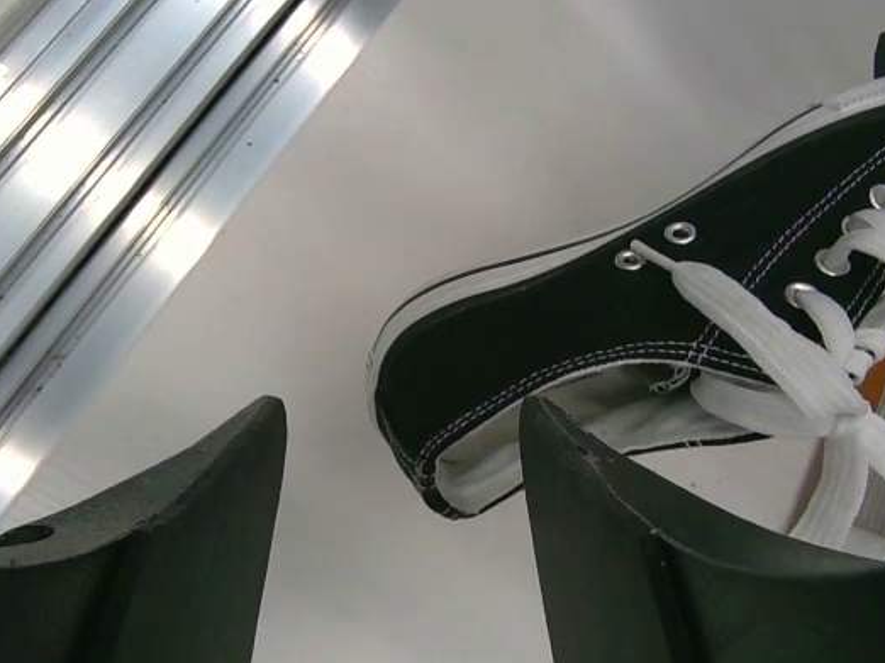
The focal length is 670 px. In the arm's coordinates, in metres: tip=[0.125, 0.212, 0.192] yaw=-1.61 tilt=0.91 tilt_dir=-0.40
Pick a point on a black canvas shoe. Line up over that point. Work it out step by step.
Black canvas shoe: pixel (675, 328)
Where the gripper would land: (242, 355)
Offset right in the image ≈ 0.078 m
Offset up in the image ≈ 0.020 m
Image right, in the arm's axes = (cos(yaw), sin(yaw)) = (cos(-1.61), sin(-1.61)) = (-0.039, -0.999)
Image up, in the arm's axes = (-sin(yaw), cos(yaw)) = (0.999, -0.039)
Move = offset right * image right + offset up * image up = 0.078 * (-0.039, -0.999) + 0.020 * (0.999, -0.039) = (0.017, -0.079) m
New position = tip + move = (0.125, 0.212) + (0.017, -0.079) = (0.142, 0.133) m
Distance to move = sqrt(0.017^2 + (-0.079)^2) = 0.081 m
Already lined up (within 0.02 m)? 0.081 >= 0.02, so no
